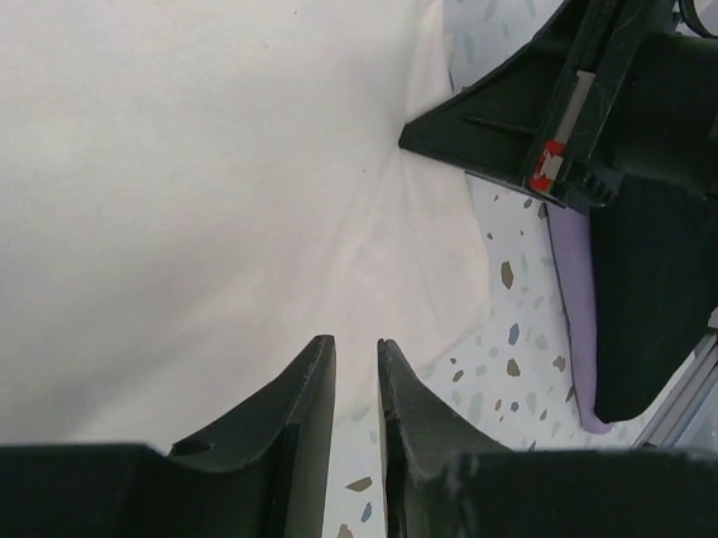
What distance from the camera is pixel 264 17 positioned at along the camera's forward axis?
20.5 cm

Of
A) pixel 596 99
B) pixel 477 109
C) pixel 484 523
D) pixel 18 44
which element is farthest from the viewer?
pixel 477 109

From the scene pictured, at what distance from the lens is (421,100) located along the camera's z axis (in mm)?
263

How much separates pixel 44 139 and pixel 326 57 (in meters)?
0.120

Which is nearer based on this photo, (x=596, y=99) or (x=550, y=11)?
(x=596, y=99)

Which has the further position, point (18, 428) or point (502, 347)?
point (502, 347)

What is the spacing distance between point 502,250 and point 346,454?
16.6 cm

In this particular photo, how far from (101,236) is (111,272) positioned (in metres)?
0.013

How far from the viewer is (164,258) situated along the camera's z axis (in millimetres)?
192

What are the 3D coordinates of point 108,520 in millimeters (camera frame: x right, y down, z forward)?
(-15, 15, 31)

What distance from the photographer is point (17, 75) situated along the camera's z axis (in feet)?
0.523

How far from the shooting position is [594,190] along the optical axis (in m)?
0.204

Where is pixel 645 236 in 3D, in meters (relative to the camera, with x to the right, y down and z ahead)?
(0.204, -0.023, 0.339)

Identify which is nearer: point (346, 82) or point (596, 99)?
point (596, 99)

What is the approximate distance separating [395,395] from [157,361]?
136 millimetres

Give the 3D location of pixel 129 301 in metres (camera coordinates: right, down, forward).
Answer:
(-0.085, 0.012, 0.186)

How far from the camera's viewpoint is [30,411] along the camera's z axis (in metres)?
0.174

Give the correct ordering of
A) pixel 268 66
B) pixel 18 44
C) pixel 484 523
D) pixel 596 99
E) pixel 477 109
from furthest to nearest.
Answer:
pixel 477 109, pixel 268 66, pixel 596 99, pixel 18 44, pixel 484 523

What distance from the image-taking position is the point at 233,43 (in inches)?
7.84

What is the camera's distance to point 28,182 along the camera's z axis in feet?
0.535

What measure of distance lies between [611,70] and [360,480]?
0.789 ft

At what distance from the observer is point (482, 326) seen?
12.86 inches

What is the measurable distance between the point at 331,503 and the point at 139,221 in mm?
183
